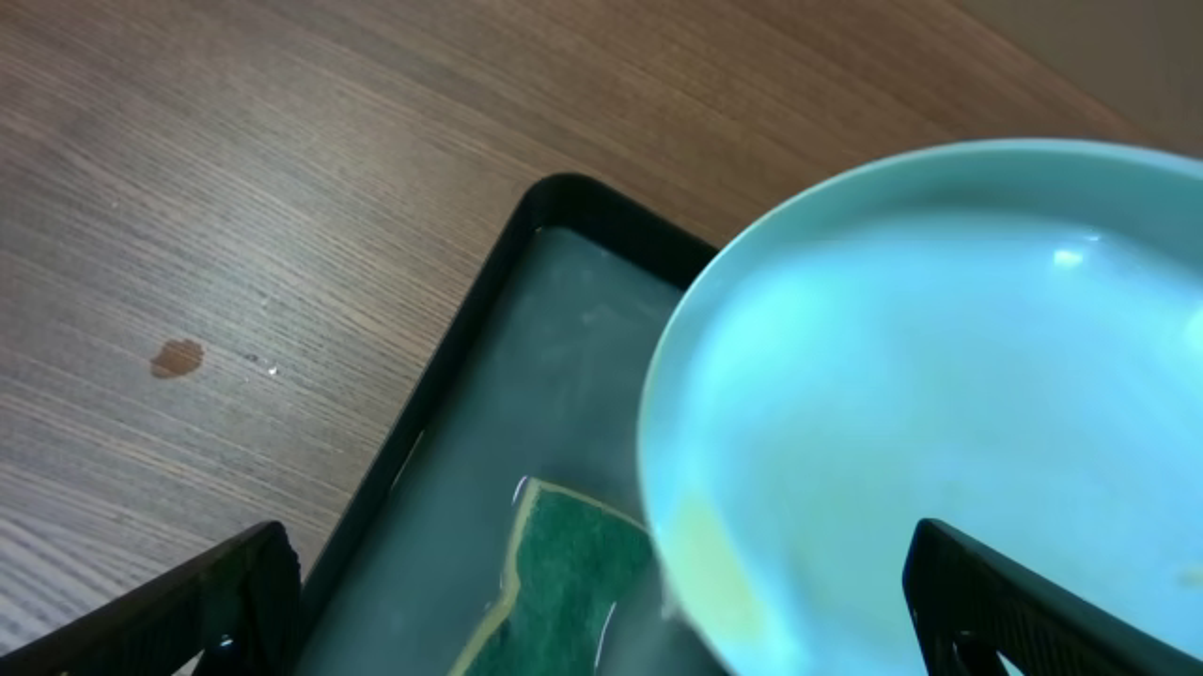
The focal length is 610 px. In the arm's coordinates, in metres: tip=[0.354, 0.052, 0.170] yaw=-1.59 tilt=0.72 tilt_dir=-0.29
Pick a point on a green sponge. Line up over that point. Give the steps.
Green sponge: at (578, 554)
Going straight down, the gripper lands at: (505, 510)
Error right in the image ≈ 0.031 m
Error up in the image ≈ -0.018 m
Image right, in the arm's axes = (cos(yaw), sin(yaw)) = (cos(-1.59), sin(-1.59)) = (-0.019, -1.000)
Image up, in the arm's axes = (-sin(yaw), cos(yaw)) = (1.000, -0.019)
Move = error right * image right + error up * image up = 0.031 * (-0.019, -1.000) + (-0.018) * (1.000, -0.019) = (-0.019, -0.031) m
Goal = tip + move = (0.354, 0.052) + (-0.019, -0.031) = (0.335, 0.021) m
Distance to move = sqrt((-0.019)^2 + (-0.031)^2) = 0.036 m
Lined up before moving (within 0.02 m)? 0.036 >= 0.02, so no
